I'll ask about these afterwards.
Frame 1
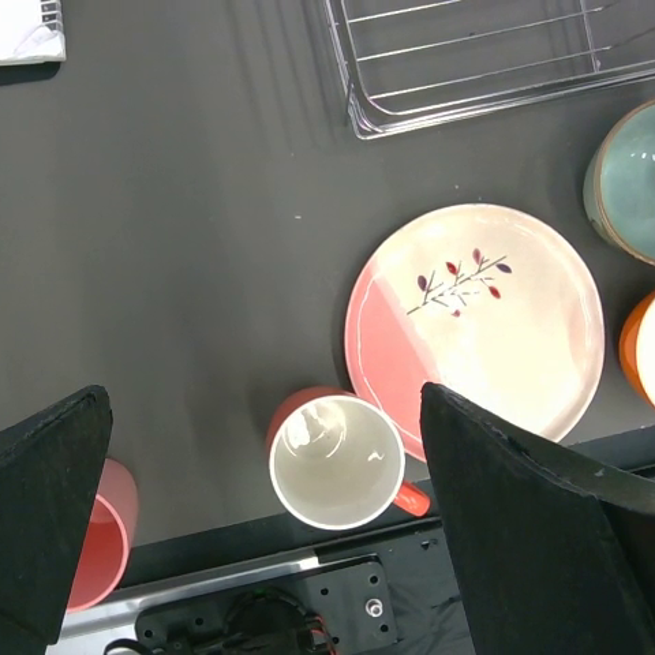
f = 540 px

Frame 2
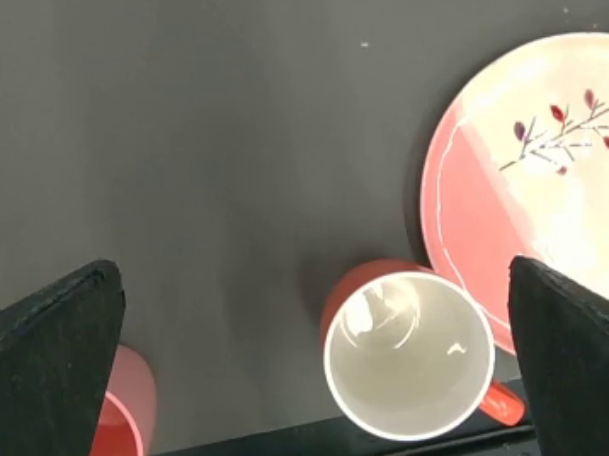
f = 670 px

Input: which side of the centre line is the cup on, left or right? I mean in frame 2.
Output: right
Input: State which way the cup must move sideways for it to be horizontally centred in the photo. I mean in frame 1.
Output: right
